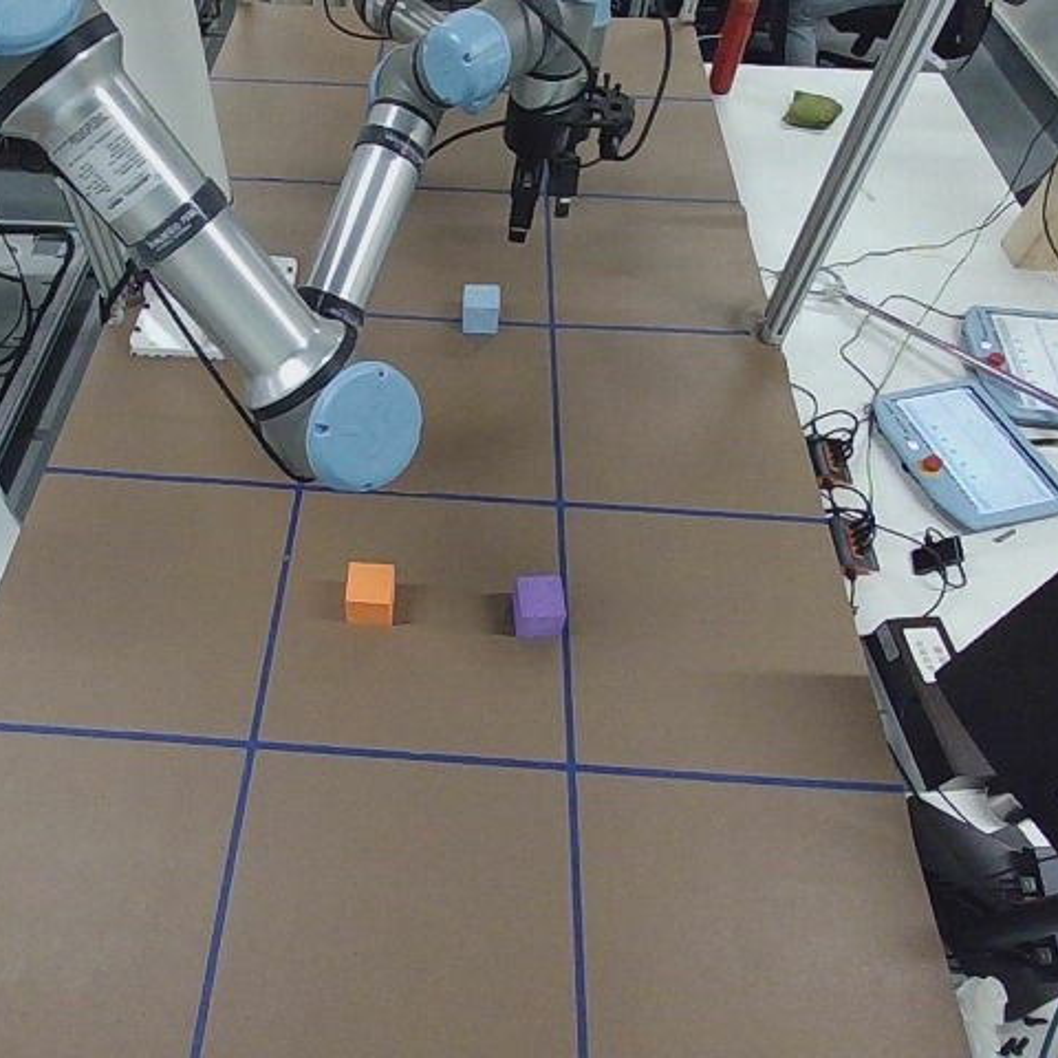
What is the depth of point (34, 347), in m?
2.440
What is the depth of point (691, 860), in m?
0.940
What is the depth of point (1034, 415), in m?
1.451
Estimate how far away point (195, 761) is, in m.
1.005
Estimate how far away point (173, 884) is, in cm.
92.7
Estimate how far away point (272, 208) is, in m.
1.652
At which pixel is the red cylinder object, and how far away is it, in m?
(737, 31), 2.008 m
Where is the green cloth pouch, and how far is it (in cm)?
(807, 109), 201.8 cm
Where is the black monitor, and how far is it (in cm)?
(1034, 693), 86.9 cm
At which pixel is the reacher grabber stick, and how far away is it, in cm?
(829, 283), 168.0 cm
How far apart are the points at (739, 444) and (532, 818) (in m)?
0.695
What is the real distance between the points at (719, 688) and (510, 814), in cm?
32.5
